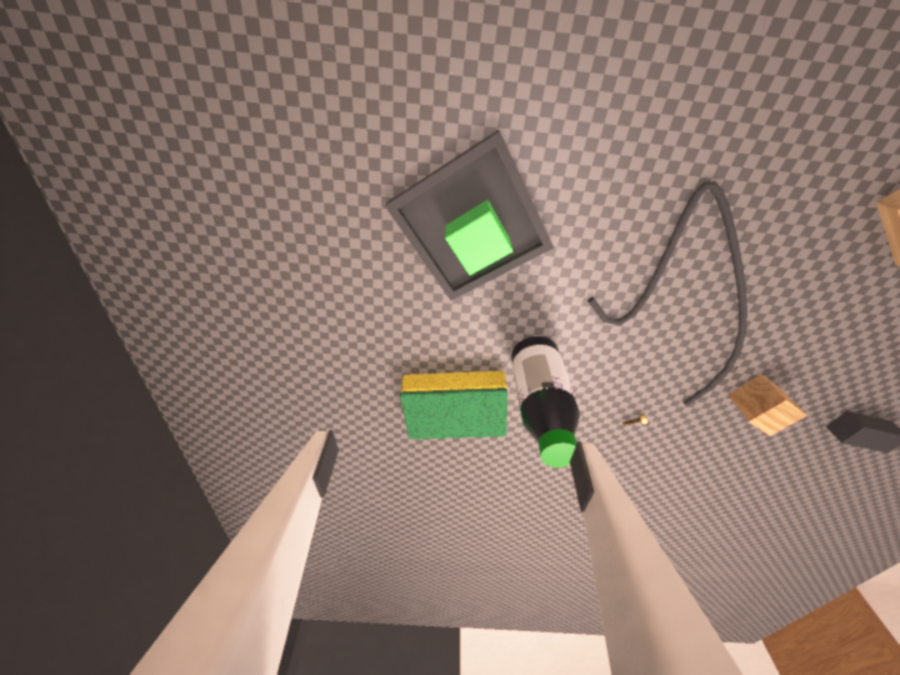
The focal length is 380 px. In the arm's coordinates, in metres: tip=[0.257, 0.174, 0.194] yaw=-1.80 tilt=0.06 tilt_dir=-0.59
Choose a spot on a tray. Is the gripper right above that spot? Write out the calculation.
Tray: at (460, 195)
Spot straight below the gripper: (456, 251)
Offset right in the picture ≈ 0.001 m
Offset up in the picture ≈ 0.033 m
Picture right, in the arm's axes = (cos(yaw), sin(yaw)) = (cos(-1.80), sin(-1.80)) = (-0.227, -0.974)
Picture up, in the arm's axes = (-sin(yaw), cos(yaw)) = (0.974, -0.227)
Move = offset right · picture right + offset up · picture up = 0.001 · (-0.227, -0.974) + 0.033 · (0.974, -0.227) = (0.032, -0.008) m
Target = tip + move = (0.257, 0.174) + (0.032, -0.008) = (0.289, 0.166) m
Distance to move = √(0.032² + (-0.008)²) = 0.033 m
Lined up (within 0.02 m)? 0.033 ≥ 0.02, so no
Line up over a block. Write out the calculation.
Block: at (478, 238)
Spot straight below the gripper: (456, 251)
Offset right in the picture ≈ 0.015 m
Offset up in the picture ≈ 0.011 m
Picture right, in the arm's axes = (cos(yaw), sin(yaw)) = (cos(-1.80), sin(-1.80)) = (-0.227, -0.974)
Picture up, in the arm's axes = (-sin(yaw), cos(yaw)) = (0.974, -0.227)
Move = offset right · picture right + offset up · picture up = 0.015 · (-0.227, -0.974) + 0.011 · (0.974, -0.227) = (0.007, -0.017) m
Target = tip + move = (0.257, 0.174) + (0.007, -0.017) = (0.264, 0.157) m
Distance to move = √(0.007² + (-0.017)²) = 0.018 m
Lined up already (within 0.02 m)? 0.018 < 0.02, so yes
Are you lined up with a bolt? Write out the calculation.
Bolt: at (636, 420)
Spot straight below the gripper: (456, 251)
Offset right in the picture ≈ 0.215 m
Offset up in the picture ≈ -0.213 m
Picture right, in the arm's axes = (cos(yaw), sin(yaw)) = (cos(-1.80), sin(-1.80)) = (-0.227, -0.974)
Picture up, in the arm's axes = (-sin(yaw), cos(yaw)) = (0.974, -0.227)
Move = offset right · picture right + offset up · picture up = 0.215 · (-0.227, -0.974) + (-0.213) · (0.974, -0.227) = (-0.256, -0.161) m
Target = tip + move = (0.257, 0.174) + (-0.256, -0.161) = (0.001, 0.013) m
Distance to move = √((-0.256)² + (-0.161)²) = 0.302 m
Lined up (within 0.02 m)? 0.302 ≥ 0.02, so no
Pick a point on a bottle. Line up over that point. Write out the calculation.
Bottle: at (545, 399)
Spot straight below the gripper: (456, 251)
Offset right in the picture ≈ 0.075 m
Offset up in the picture ≈ -0.103 m
Picture right, in the arm's axes = (cos(yaw), sin(yaw)) = (cos(-1.80), sin(-1.80)) = (-0.227, -0.974)
Picture up, in the arm's axes = (-sin(yaw), cos(yaw)) = (0.974, -0.227)
Move = offset right · picture right + offset up · picture up = 0.075 · (-0.227, -0.974) + (-0.103) · (0.974, -0.227) = (-0.117, -0.050) m
Target = tip + move = (0.257, 0.174) + (-0.117, -0.050) = (0.140, 0.124) m
Distance to move = √((-0.117)² + (-0.050)²) = 0.127 m
Lined up already (within 0.02 m)? 0.127 ≥ 0.02, so no
